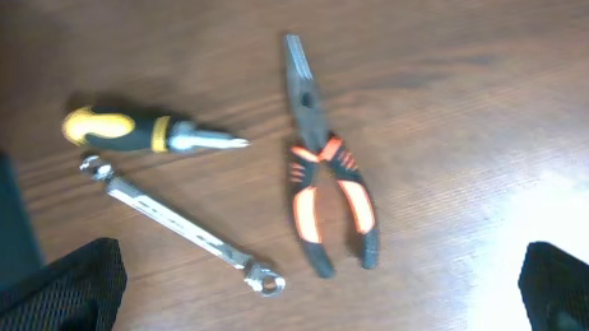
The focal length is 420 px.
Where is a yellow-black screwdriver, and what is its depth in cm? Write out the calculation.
Pixel: (111, 129)
Endpoints: (62, 123), (248, 142)
Span in pixels = sqrt((248 - 62)^2 + (142 - 123)^2) = 187 px
Real span ≈ 12.3 cm
Distance = focal length * real span / span in pixels = 420 * 12.3 / 187 = 27.6 cm
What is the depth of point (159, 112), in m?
0.30
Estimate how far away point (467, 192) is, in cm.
28.7
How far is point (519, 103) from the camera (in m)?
0.28
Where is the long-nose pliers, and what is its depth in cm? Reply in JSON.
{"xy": [323, 149], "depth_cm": 27.9}
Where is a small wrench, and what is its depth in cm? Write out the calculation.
Pixel: (264, 279)
Endpoints: (83, 160), (280, 291)
Span in pixels = sqrt((280 - 83)^2 + (291 - 160)^2) = 237 px
Real span ≈ 17.1 cm
Distance = focal length * real span / span in pixels = 420 * 17.1 / 237 = 30.3 cm
